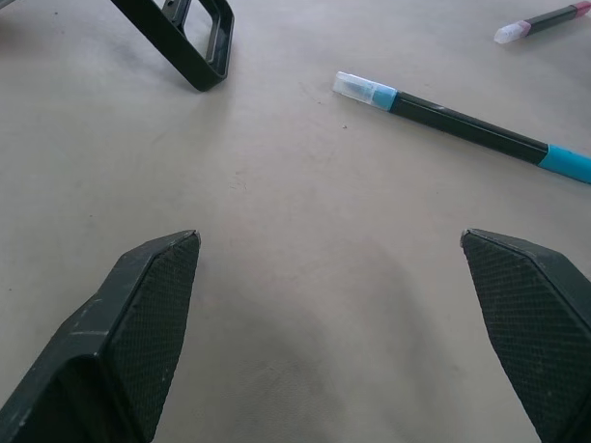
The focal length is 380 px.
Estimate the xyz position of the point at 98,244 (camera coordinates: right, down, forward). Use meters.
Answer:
(-0.061, 0.007, 0.118)

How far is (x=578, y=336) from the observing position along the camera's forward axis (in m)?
0.060

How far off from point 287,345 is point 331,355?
0.013 meters

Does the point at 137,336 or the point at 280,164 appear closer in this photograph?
the point at 137,336

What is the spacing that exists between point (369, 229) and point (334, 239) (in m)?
0.015

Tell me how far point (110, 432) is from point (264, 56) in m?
0.183

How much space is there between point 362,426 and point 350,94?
148 mm

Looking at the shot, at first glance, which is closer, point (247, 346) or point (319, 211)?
point (247, 346)

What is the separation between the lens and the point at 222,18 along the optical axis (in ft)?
0.653

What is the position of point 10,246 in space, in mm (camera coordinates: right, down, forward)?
(-86, 8, 114)

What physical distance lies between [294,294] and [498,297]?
6.0cm

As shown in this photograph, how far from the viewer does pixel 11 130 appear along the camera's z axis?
5.54 inches

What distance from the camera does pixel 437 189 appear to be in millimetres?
161

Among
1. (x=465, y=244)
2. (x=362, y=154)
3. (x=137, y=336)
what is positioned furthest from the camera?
(x=362, y=154)

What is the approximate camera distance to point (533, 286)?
0.234 feet

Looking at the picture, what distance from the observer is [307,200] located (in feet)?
0.477

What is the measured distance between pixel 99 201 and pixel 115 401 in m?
0.085

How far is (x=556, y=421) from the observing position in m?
0.063

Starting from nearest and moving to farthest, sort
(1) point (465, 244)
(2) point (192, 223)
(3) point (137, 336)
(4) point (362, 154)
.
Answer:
1. (3) point (137, 336)
2. (1) point (465, 244)
3. (2) point (192, 223)
4. (4) point (362, 154)

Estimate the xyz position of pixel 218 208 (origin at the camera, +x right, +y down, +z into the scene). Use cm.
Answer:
(-2.7, -0.4, 13.6)

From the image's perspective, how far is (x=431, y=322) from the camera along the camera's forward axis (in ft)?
0.399

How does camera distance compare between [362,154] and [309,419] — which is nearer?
[309,419]

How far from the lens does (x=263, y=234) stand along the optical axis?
0.133 metres
